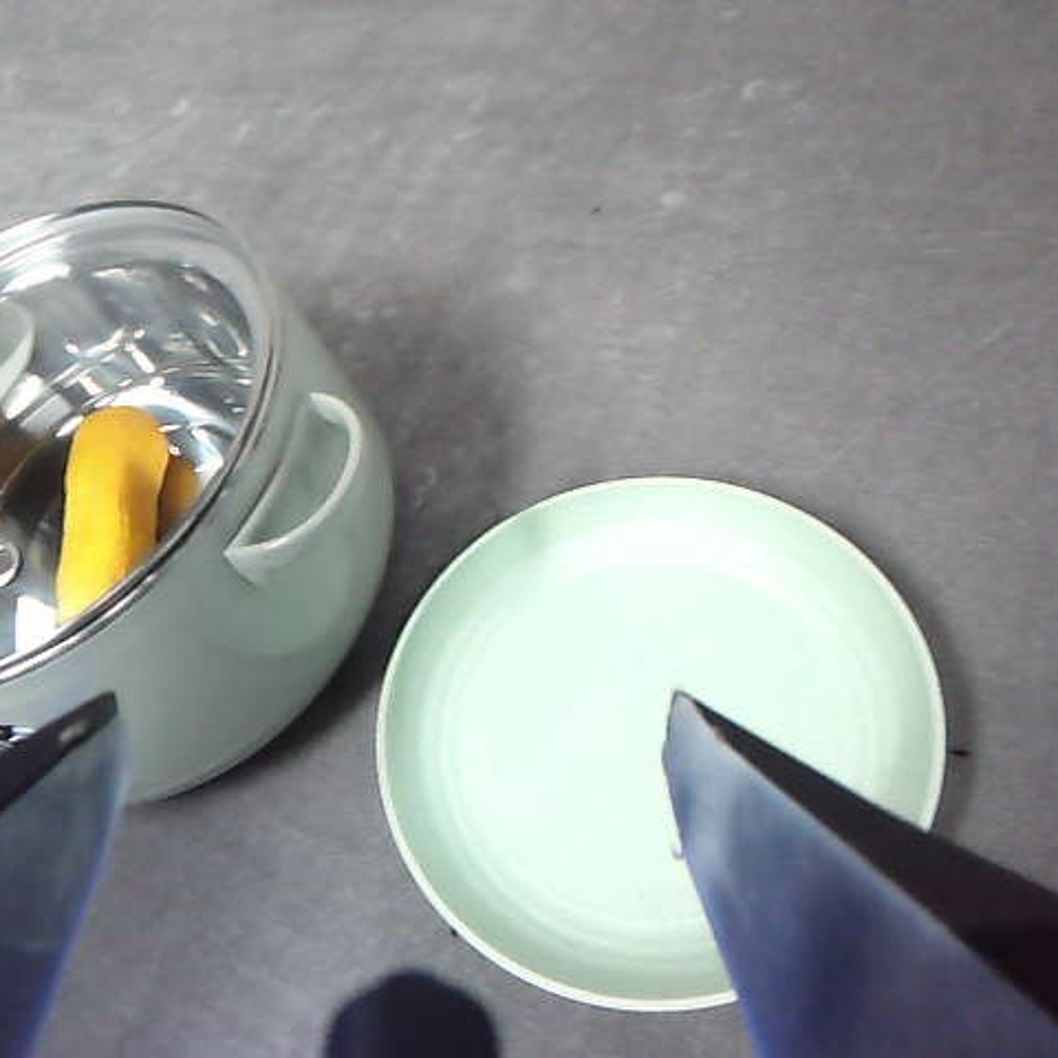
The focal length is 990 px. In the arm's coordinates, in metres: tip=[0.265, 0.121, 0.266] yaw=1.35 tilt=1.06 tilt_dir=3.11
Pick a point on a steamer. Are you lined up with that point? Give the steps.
Steamer: at (225, 594)
Spot straight below the gripper: below the picture
Offset right in the picture ≈ -0.109 m
Offset up in the picture ≈ 0.135 m
Picture right, in the arm's axes = (cos(yaw), sin(yaw)) = (cos(1.35), sin(1.35)) = (0.219, 0.976)
Picture up, in the arm's axes = (-sin(yaw), cos(yaw)) = (-0.976, 0.219)
Move = offset right * picture right + offset up * picture up = -0.109 * (0.219, 0.976) + 0.135 * (-0.976, 0.219) = (-0.156, -0.077) m
Goal = tip + move = (0.265, 0.121) + (-0.156, -0.077) = (0.109, 0.044) m
Length of the move = sqrt((-0.156)^2 + (-0.077)^2) = 0.174 m
Lined up (within 0.02 m)? 0.174 >= 0.02, so no
